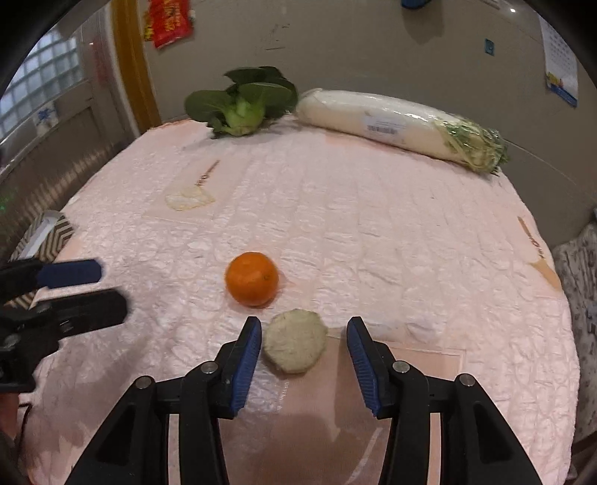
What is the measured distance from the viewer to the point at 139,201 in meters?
0.237

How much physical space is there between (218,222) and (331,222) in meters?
0.098

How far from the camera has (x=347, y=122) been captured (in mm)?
267

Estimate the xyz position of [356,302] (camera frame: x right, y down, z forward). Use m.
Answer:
(0.035, 0.023, 0.137)

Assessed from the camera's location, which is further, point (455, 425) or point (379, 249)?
point (379, 249)

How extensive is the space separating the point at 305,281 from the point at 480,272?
0.137 m

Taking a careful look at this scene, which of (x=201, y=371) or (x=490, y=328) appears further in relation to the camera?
(x=490, y=328)

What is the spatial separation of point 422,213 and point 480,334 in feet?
0.380

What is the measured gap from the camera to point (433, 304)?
0.129m

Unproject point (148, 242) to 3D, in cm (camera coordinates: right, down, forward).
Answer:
(-14.6, -2.1, 18.6)

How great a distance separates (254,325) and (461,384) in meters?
0.095

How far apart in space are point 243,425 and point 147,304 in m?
0.112

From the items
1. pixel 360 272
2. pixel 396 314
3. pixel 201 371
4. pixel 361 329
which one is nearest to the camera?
pixel 201 371

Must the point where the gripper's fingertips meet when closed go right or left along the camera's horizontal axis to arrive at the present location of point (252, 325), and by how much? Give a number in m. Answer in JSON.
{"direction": "left", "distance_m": 0.024}

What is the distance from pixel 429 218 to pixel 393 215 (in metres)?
0.035

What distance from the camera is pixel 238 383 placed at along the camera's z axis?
73 millimetres

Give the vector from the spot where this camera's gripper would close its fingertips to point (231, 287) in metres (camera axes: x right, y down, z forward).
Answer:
(-0.041, -0.023, 0.001)

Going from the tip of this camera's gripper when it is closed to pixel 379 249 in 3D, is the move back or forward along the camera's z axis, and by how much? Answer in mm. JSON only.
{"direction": "forward", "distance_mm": 32}

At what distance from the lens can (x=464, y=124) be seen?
0.622ft

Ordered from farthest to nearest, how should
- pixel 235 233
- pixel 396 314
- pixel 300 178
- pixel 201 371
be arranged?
pixel 300 178 > pixel 235 233 > pixel 396 314 > pixel 201 371

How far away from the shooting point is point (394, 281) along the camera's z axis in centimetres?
14.3

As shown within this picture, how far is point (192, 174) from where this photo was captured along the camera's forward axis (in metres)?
0.257

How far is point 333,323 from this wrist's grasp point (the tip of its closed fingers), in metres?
0.019

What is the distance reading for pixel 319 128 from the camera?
314mm

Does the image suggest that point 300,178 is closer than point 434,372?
No

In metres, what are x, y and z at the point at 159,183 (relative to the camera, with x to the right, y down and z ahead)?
(-0.192, -0.110, 0.256)

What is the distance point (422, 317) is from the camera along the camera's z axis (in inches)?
4.93
